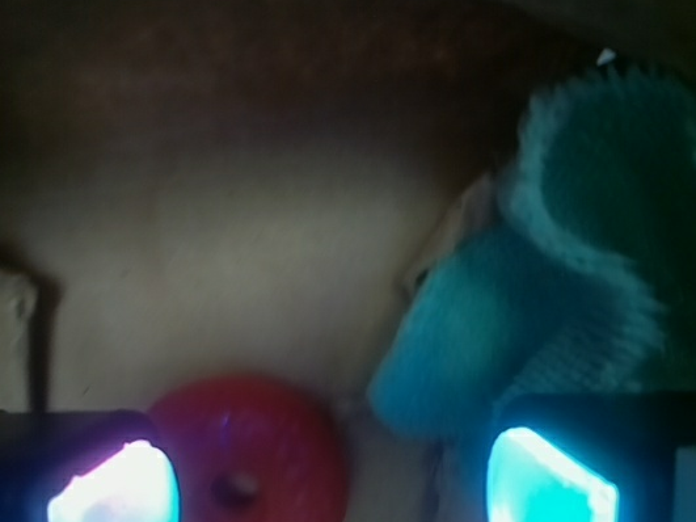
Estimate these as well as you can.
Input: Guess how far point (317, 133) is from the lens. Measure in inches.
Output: Approximately 5.0 inches.
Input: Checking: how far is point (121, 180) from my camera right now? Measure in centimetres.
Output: Approximately 12.5 centimetres.
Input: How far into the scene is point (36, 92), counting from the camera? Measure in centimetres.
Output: Approximately 12.5 centimetres.
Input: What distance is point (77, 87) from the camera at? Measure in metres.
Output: Approximately 0.126 metres.
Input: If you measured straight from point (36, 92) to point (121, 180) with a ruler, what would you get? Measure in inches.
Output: Approximately 1.6 inches.
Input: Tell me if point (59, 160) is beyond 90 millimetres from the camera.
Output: Yes.
